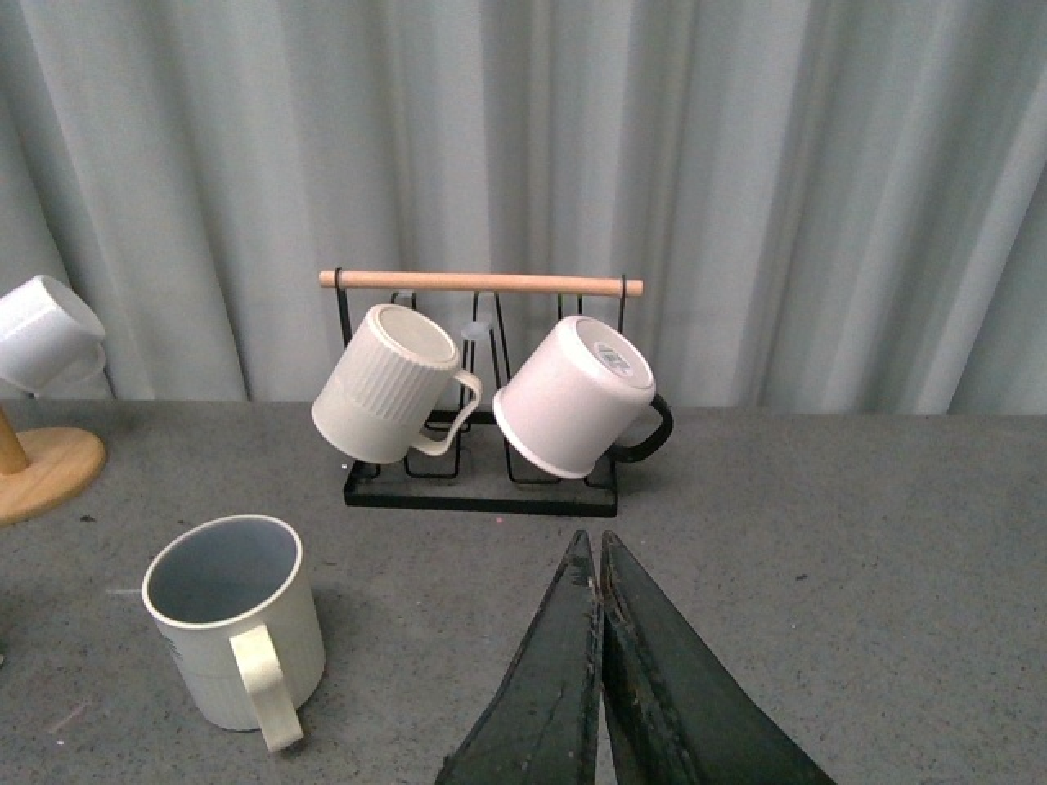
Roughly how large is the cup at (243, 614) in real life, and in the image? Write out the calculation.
Actual size ≈ 12.3 cm
Edge pixels: (199, 527), (298, 719)
Size in pixels = √((298 − 199)² + (719 − 527)²) = 216 px
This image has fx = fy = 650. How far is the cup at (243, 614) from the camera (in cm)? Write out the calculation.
Depth = focal length × actual size / size in pixels = 650 × 12.3 / 216 = 37.0 cm
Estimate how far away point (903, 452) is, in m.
0.619
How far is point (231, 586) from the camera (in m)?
0.399
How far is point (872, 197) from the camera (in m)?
0.583
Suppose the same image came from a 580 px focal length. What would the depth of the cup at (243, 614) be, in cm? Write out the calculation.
Depth = focal length × actual size / size in pixels = 580 × 12.3 / 216 = 33.0 cm
